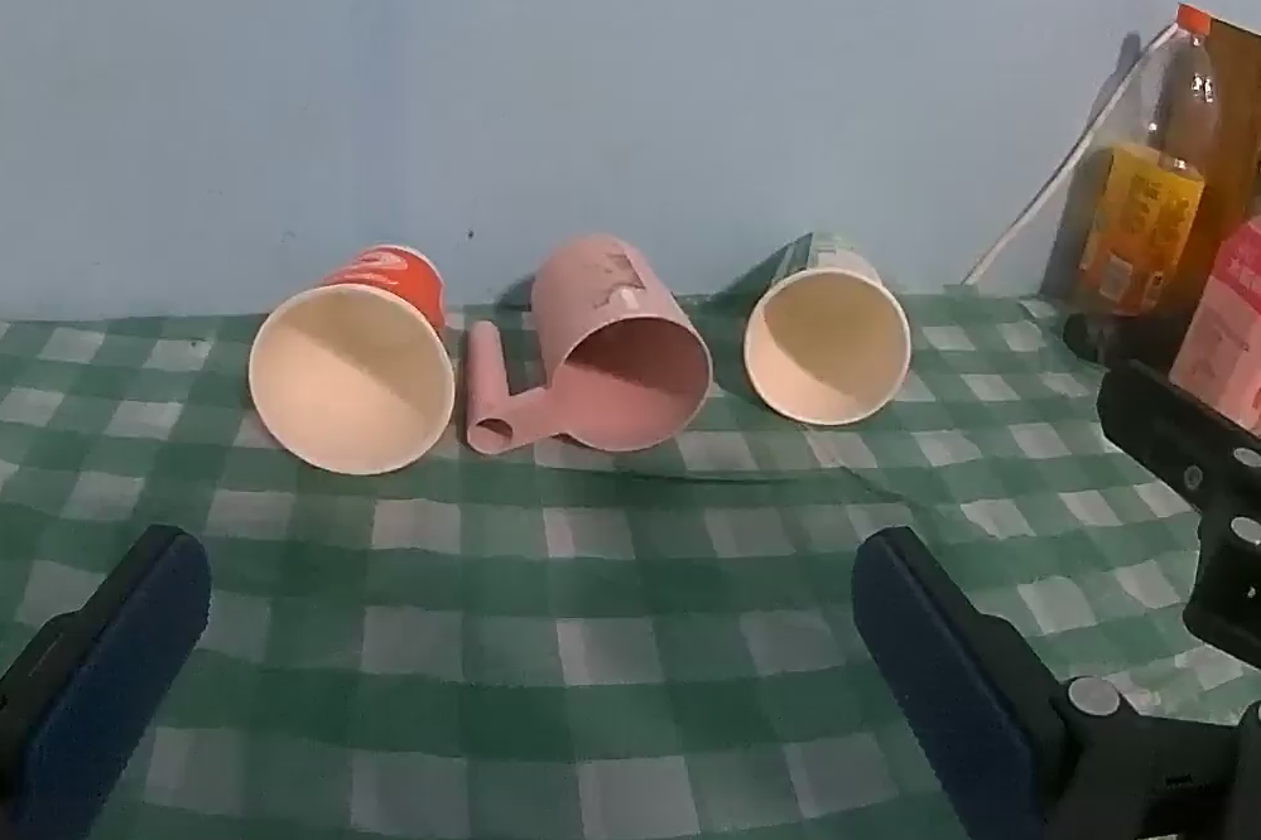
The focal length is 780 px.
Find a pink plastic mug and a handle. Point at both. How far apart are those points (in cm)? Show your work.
Pink plastic mug: at (626, 356), depth ~ 39.9 cm
Handle: at (506, 419), depth ~ 35.1 cm
Gap in the image plane ~ 6.6 cm
Depth gap = 39.9 - 35.1 = 4.8 cm
Distance = sqrt(gap in the image plane**2 + depth gap**2) = sqrt(6.6**2 + 4.8**2) = 8.2 cm
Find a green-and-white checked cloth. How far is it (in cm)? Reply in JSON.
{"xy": [534, 754], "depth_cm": 22.1}
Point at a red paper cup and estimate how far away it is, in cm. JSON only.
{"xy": [352, 372], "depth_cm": 36.8}
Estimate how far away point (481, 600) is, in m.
0.279
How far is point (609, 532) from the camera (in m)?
0.317
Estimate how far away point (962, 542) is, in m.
0.313
